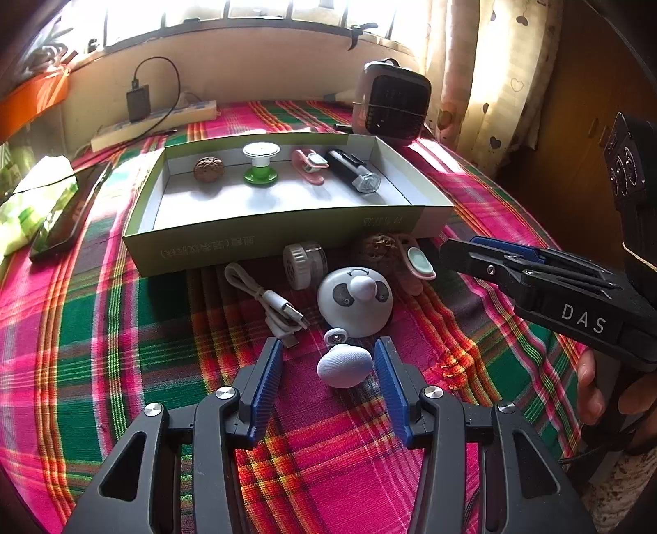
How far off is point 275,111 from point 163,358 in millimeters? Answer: 480 mm
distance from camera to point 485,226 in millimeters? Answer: Estimated at 251 mm.
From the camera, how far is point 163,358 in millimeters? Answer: Roughly 110 mm.
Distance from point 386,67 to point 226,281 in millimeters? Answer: Best guess: 349 mm.
